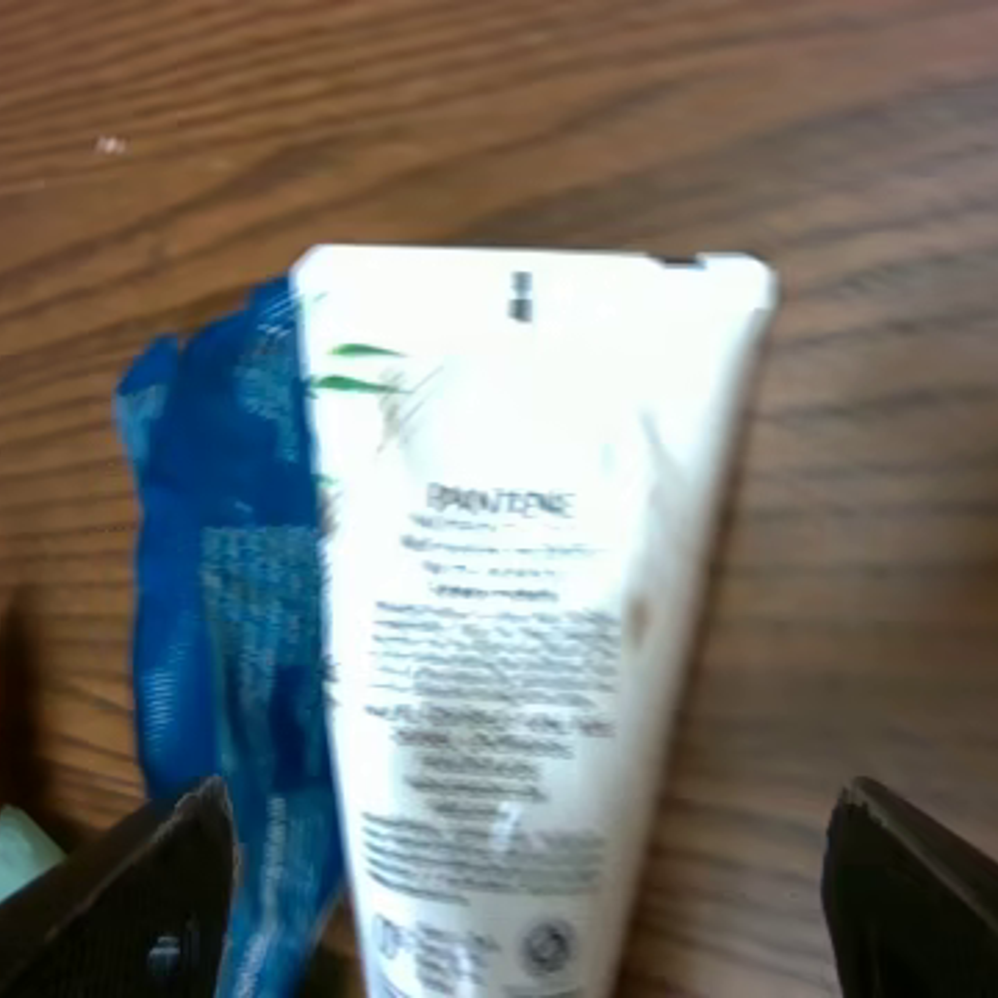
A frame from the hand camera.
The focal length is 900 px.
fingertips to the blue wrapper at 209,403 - 0.102 metres
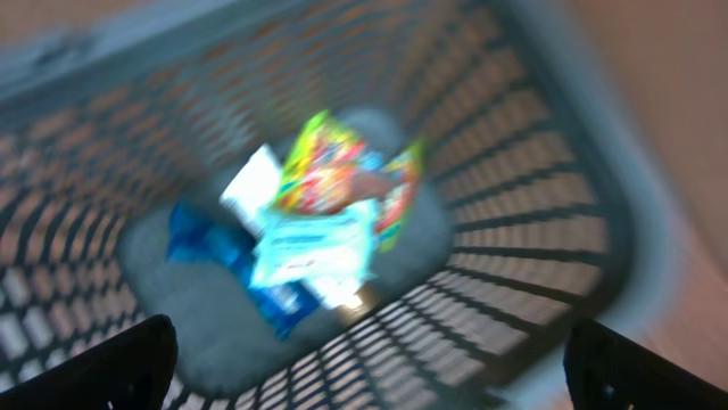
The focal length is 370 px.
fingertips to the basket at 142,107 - 0.243 metres
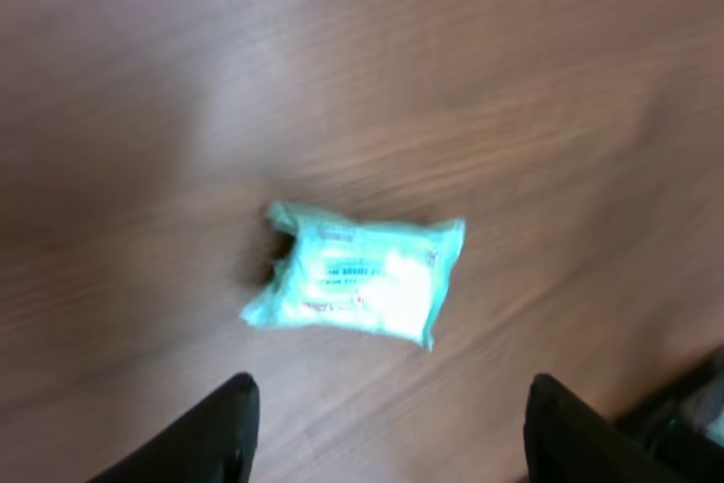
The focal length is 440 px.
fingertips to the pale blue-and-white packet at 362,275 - 0.174 metres
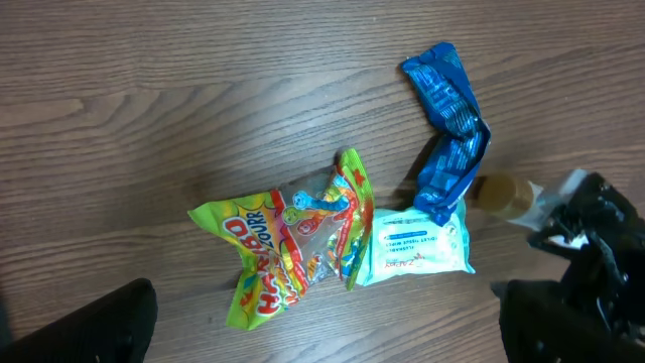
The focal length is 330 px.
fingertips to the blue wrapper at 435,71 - 0.284 metres
